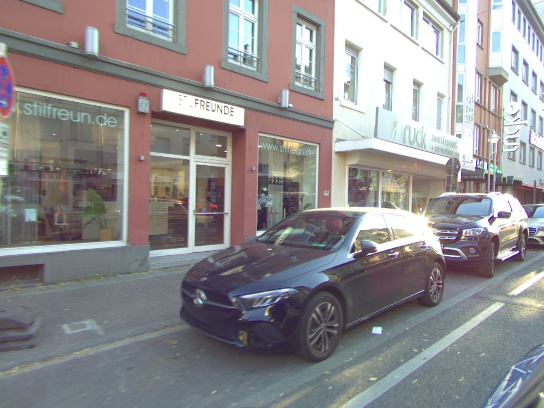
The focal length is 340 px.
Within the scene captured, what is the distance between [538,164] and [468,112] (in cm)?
1897

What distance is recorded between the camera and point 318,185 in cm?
1017

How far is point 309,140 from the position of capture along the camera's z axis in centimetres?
980

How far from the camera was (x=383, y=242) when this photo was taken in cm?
430

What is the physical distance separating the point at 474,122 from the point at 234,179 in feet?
49.4

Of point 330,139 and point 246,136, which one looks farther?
point 330,139

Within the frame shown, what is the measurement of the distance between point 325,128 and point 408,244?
6257 mm

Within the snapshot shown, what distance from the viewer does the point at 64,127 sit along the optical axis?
315 inches

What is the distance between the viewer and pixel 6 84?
3328 millimetres

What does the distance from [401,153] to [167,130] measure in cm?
752

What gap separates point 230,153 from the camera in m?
8.48

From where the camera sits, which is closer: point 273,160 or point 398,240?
point 398,240

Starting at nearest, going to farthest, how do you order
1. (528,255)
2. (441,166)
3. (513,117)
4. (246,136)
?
1. (246,136)
2. (528,255)
3. (441,166)
4. (513,117)

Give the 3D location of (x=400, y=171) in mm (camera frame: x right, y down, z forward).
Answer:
(4970, -1208, 13420)

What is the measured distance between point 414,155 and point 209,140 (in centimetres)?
691

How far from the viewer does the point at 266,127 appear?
8.53 metres

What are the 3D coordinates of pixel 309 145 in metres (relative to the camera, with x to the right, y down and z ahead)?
(1.16, -1.75, 10.51)

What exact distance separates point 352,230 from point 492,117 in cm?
2183

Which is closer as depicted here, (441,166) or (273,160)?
(273,160)

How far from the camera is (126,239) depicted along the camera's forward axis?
246 inches

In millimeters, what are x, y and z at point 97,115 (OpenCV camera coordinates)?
(-3527, -1728, 6581)

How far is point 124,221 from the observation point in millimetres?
6219

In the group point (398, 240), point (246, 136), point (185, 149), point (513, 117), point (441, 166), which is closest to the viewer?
point (398, 240)
